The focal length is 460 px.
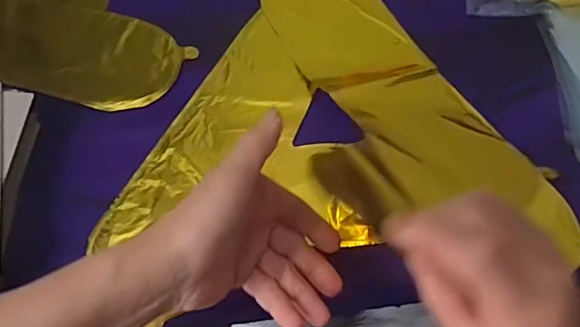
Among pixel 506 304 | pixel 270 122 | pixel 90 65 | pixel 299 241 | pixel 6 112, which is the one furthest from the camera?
pixel 90 65

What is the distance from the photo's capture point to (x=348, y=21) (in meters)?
0.48

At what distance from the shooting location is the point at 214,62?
463 mm

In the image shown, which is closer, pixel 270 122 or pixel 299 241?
pixel 270 122

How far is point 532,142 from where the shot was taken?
17.72 inches

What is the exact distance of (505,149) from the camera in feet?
1.30

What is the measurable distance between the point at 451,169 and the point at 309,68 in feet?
0.57

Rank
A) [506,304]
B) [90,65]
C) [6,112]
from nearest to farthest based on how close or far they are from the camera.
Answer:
[506,304], [6,112], [90,65]

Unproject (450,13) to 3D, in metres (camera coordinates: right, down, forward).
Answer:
(0.175, -0.163, 0.489)

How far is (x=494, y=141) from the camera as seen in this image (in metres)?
0.40

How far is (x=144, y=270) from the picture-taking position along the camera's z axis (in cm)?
25.3

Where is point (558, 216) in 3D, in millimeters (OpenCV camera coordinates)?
(235, 46, 389)

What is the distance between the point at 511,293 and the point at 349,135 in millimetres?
232

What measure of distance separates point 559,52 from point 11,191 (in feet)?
1.68

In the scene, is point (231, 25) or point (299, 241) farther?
point (231, 25)

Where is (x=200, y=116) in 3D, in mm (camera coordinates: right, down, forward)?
(-83, -44, 433)

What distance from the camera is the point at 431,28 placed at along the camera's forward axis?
1.604 feet

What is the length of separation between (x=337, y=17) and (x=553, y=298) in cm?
36.1

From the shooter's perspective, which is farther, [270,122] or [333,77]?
[333,77]

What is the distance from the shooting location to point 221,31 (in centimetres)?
47.7

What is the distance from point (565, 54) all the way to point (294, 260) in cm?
34.6

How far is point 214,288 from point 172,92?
22.7 cm

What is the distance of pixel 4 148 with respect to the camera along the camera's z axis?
38.4 cm
